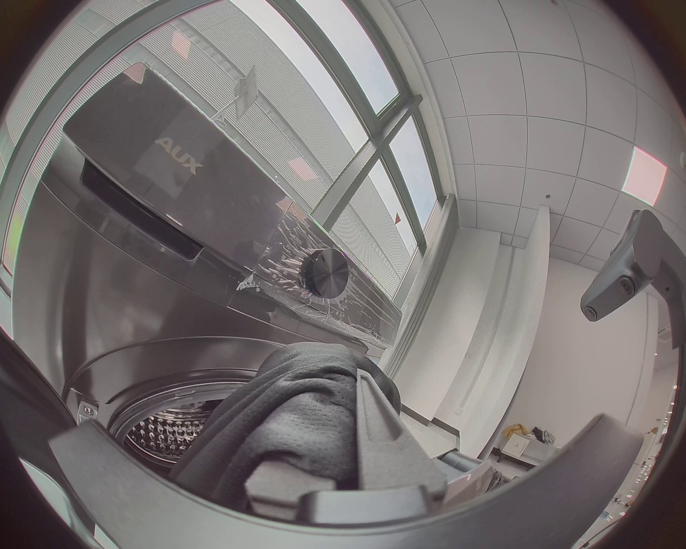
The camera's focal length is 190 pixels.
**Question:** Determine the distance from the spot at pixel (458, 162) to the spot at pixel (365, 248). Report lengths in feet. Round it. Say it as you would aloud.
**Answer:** five feet

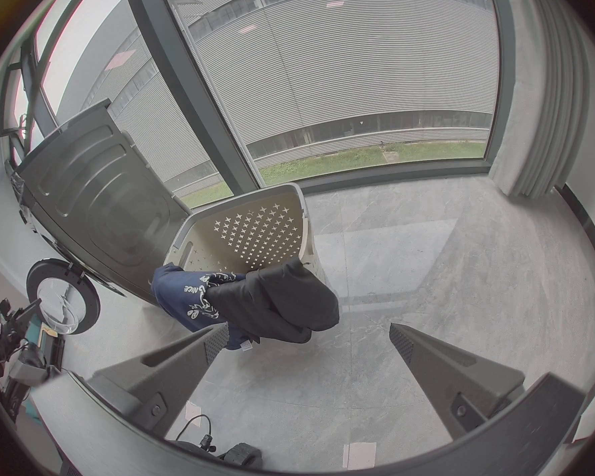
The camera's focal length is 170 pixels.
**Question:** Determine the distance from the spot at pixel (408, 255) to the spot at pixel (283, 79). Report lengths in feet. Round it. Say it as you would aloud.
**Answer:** three feet

